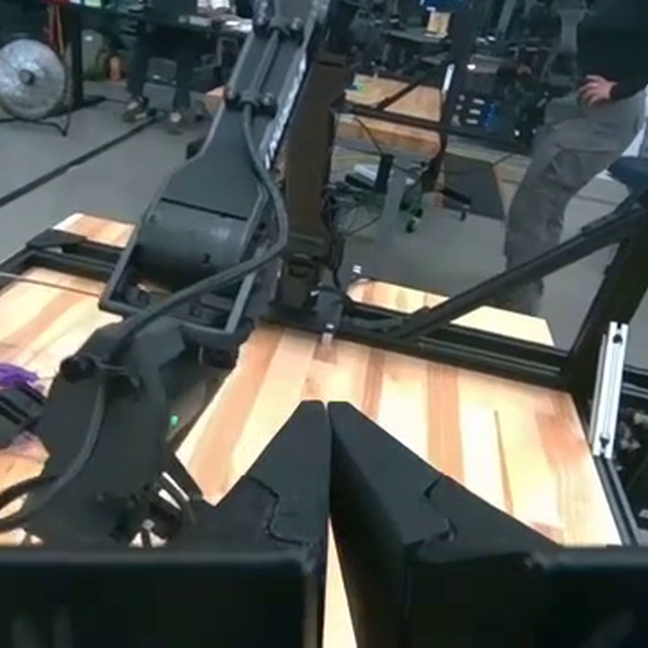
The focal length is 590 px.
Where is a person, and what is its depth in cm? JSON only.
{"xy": [589, 108], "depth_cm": 174.3}
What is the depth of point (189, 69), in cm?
431.1
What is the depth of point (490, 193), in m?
3.991
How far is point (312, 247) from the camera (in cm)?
70.1
